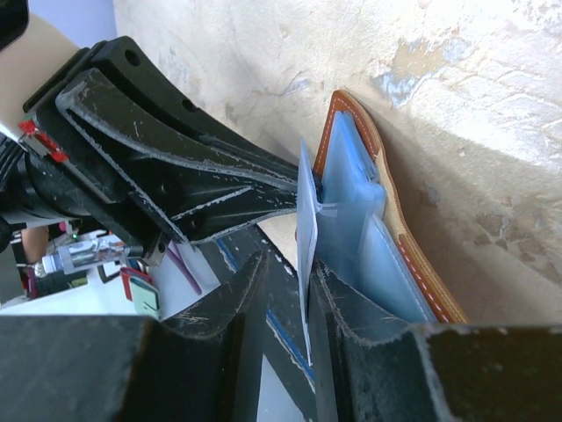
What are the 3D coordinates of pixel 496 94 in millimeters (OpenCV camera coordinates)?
(68, -40, 111)

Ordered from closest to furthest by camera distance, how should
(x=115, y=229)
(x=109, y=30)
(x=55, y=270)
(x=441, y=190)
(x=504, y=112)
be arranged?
(x=504, y=112) < (x=441, y=190) < (x=115, y=229) < (x=109, y=30) < (x=55, y=270)

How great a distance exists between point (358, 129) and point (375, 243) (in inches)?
2.23

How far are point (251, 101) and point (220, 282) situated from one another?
0.656 feet

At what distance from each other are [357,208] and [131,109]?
10.5 cm

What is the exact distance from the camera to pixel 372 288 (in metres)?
0.125

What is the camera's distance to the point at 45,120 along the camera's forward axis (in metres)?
0.128

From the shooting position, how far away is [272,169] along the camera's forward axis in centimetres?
17.4

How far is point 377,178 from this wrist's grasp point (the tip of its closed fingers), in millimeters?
51

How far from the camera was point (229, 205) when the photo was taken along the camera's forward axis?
0.191m

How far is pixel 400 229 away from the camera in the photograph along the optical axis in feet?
0.390

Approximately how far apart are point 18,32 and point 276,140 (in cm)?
13.7

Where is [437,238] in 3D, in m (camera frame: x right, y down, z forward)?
(0.062, 0.009, 0.142)

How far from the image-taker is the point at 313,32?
0.570 feet

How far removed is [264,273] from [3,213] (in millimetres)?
168

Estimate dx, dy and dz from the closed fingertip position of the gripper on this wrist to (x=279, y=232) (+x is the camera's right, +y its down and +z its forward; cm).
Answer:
(-0.5, -0.6, 10.3)

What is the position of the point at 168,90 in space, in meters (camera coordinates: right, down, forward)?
(-0.058, -0.061, 0.166)

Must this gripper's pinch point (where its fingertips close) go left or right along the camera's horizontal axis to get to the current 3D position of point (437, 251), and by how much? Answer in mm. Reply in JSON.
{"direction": "right", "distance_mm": 64}

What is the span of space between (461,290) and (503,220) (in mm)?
35

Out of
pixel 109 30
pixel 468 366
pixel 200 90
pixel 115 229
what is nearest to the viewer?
pixel 468 366

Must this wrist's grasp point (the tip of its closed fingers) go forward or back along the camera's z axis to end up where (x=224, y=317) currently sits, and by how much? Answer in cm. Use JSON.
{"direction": "back", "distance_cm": 7.2}

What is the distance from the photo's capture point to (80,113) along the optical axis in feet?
0.430

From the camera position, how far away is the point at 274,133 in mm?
227

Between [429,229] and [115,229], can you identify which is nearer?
[429,229]

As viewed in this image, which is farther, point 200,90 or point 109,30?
point 109,30

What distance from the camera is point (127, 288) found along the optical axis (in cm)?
75.5

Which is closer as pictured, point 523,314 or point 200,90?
point 523,314
